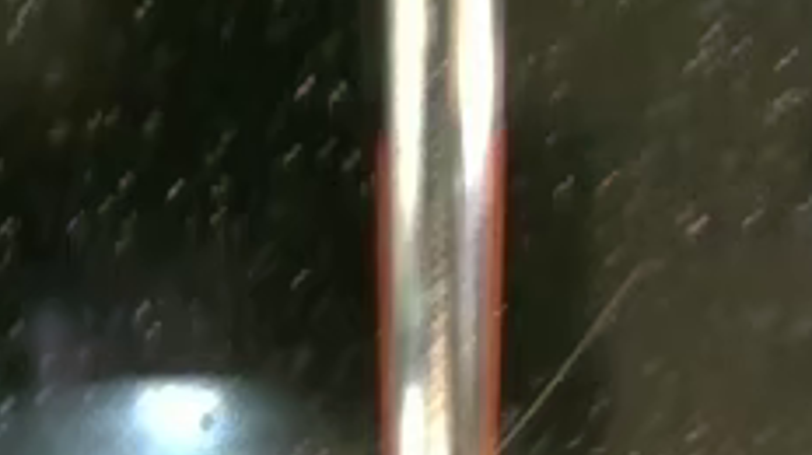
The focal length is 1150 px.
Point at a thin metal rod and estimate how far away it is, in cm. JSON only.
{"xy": [425, 295], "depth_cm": 11.0}
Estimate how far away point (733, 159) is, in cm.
10.9
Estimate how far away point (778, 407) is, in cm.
11.9
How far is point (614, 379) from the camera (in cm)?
11.7
